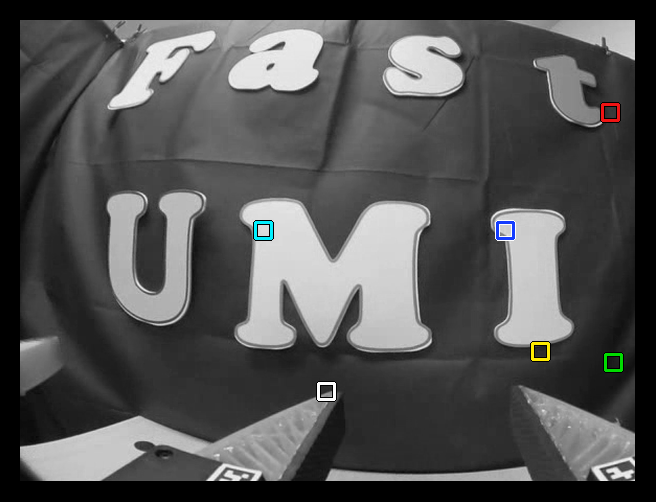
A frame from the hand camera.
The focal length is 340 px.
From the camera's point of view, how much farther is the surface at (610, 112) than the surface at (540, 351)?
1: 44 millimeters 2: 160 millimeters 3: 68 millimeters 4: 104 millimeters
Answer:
4
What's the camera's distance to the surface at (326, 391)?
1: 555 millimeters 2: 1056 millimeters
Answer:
1
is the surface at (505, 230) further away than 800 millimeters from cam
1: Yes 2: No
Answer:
2
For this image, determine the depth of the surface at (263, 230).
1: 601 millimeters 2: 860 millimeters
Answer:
1
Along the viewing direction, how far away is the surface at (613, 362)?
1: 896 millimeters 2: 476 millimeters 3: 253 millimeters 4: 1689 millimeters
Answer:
2
